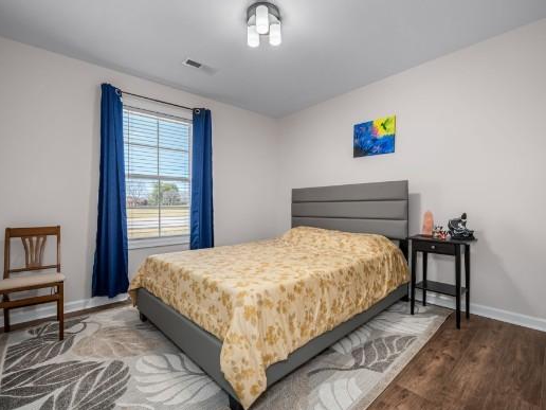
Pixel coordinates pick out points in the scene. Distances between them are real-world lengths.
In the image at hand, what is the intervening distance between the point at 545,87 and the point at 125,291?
491 cm

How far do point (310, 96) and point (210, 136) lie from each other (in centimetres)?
165

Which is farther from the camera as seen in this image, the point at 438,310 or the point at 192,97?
the point at 192,97

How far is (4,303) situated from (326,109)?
430cm

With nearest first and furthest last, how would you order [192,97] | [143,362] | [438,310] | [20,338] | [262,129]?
[143,362] < [20,338] < [438,310] < [192,97] < [262,129]

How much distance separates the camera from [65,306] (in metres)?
3.04

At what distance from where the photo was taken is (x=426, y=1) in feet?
6.96

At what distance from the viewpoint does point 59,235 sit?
2866 millimetres

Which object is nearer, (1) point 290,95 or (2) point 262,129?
(1) point 290,95

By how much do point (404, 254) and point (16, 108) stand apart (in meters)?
4.47

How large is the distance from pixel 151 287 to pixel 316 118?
11.2ft

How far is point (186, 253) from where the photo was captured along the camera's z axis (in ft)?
9.22

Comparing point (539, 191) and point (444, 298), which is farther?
point (444, 298)

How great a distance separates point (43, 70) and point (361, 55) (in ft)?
11.3

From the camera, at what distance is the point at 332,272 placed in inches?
84.2

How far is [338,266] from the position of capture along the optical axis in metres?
2.27

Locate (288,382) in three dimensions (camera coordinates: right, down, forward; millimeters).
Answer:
(105, 1175, 1777)

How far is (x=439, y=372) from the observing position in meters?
1.85

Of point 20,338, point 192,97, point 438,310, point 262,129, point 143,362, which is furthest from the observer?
point 262,129

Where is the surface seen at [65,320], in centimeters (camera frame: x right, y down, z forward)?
(-212, 118, 280)

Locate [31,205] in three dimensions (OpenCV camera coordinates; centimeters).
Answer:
(-252, 0, 286)

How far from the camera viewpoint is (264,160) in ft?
16.1

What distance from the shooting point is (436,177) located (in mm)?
3051
